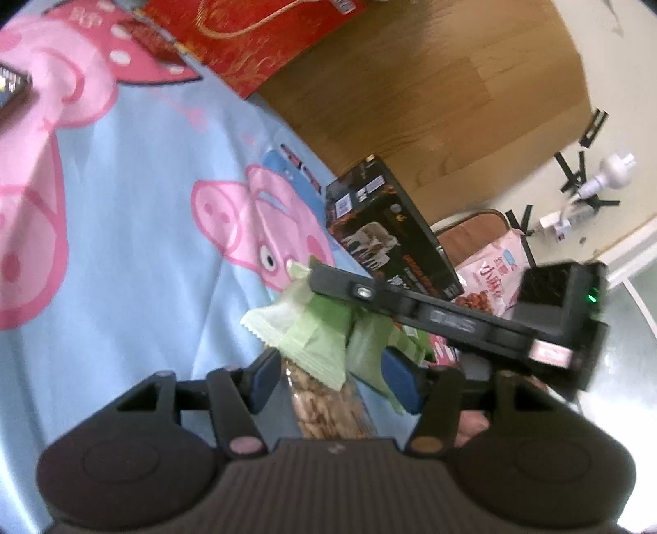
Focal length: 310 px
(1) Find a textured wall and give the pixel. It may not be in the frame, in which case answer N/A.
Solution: N/A
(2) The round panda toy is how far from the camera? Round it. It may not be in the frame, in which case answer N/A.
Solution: N/A
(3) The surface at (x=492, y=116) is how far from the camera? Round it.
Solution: Around 42cm.
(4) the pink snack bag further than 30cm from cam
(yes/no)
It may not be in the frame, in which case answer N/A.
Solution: Yes.
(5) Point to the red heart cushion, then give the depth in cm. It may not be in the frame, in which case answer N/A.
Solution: N/A
